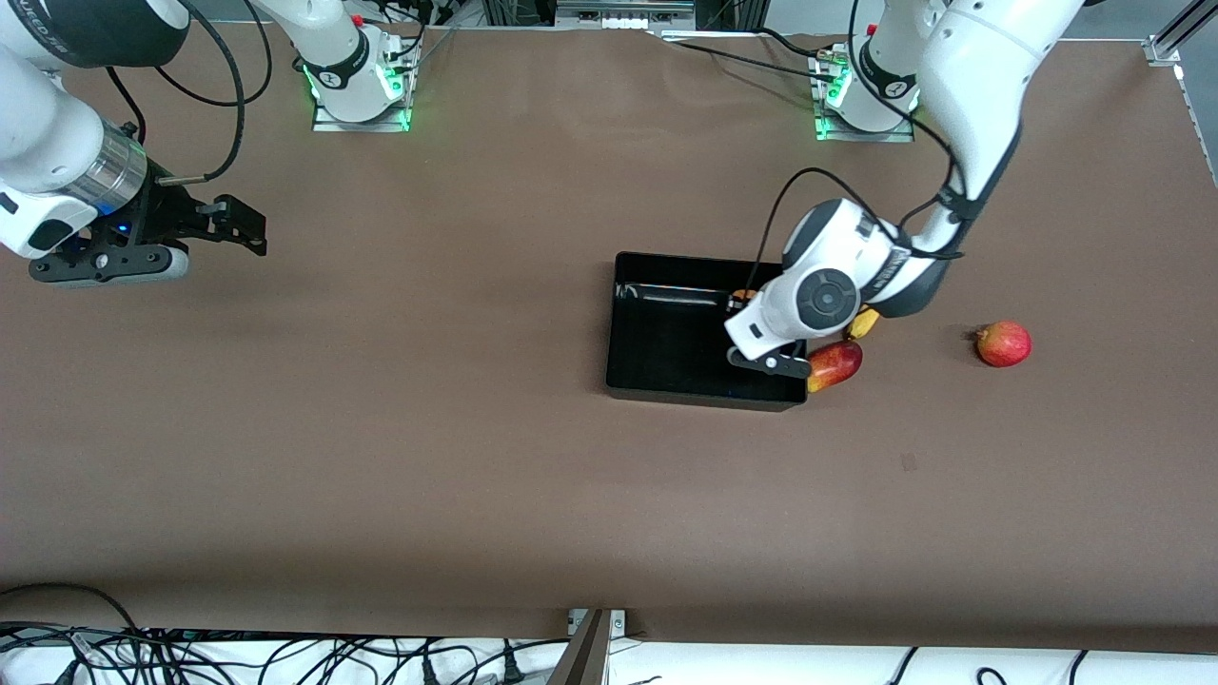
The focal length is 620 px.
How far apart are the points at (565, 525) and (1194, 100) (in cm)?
154.5
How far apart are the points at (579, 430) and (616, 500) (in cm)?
13.2
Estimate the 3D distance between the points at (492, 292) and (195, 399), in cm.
54.2
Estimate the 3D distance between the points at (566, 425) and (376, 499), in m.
0.335
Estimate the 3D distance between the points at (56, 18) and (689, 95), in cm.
103.0
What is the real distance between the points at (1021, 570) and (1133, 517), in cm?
21.5
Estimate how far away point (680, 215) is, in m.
1.194
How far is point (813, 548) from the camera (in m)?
0.998
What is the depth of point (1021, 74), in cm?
61.6
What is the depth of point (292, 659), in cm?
95.2
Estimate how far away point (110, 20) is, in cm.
44.9
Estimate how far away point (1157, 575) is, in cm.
98.7
